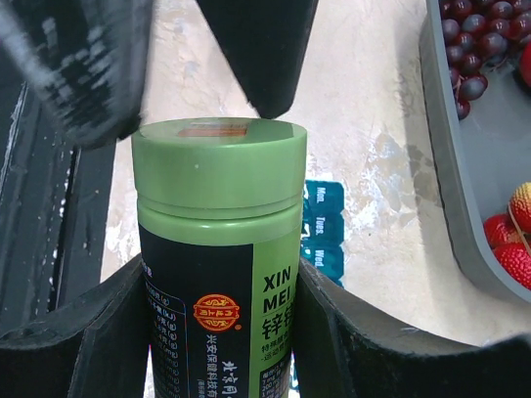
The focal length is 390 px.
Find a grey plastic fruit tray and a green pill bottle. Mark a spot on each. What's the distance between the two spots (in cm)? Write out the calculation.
Grey plastic fruit tray: pixel (482, 152), depth ~ 36.7 cm
Green pill bottle: pixel (219, 181), depth ~ 9.0 cm
Offset in the image plane ~ 25.5 cm
Depth offset = 36.7 - 9.0 = 27.7 cm
Total distance = sqrt(offset in the image plane**2 + depth offset**2) = sqrt(25.5**2 + 27.7**2) = 37.7 cm
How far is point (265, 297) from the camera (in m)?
0.105
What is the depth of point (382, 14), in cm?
43.3
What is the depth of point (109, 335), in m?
0.085
